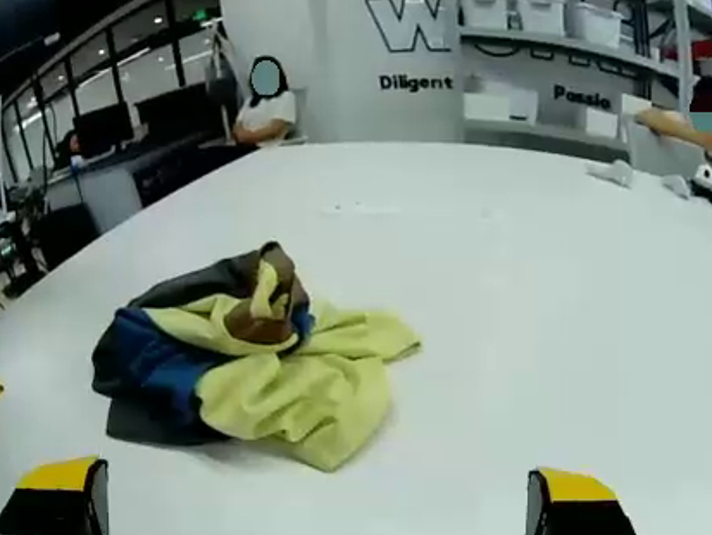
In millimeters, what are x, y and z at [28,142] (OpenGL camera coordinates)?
(-5079, 2218, -3791)

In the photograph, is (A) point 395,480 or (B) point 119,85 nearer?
(A) point 395,480

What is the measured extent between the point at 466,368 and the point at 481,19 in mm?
2129

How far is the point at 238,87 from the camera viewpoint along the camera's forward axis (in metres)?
2.322

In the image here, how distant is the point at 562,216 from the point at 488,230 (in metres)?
0.164

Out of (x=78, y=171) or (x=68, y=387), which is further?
(x=78, y=171)

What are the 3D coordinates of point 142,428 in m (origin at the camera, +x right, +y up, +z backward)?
(-0.159, -0.120, -0.220)

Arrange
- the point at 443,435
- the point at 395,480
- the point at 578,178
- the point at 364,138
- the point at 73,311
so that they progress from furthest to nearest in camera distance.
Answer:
the point at 364,138 → the point at 578,178 → the point at 73,311 → the point at 443,435 → the point at 395,480

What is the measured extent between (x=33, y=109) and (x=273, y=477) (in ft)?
21.001

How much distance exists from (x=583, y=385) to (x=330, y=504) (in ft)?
0.686

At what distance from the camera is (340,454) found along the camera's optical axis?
0.648ft

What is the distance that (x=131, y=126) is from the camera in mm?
2538

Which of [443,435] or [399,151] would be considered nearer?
[443,435]

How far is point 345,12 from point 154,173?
1.794m

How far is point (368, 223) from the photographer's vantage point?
525 mm

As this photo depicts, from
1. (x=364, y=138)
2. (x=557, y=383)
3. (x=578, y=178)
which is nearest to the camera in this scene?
(x=557, y=383)

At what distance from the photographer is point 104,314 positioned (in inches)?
14.30

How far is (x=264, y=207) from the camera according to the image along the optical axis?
62.4cm

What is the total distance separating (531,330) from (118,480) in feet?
1.167

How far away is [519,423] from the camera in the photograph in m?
0.216

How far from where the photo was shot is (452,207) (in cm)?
56.0

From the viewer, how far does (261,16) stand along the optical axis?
2.104 meters

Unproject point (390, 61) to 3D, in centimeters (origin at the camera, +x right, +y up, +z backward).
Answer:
(29.1, 151.9, -237.4)
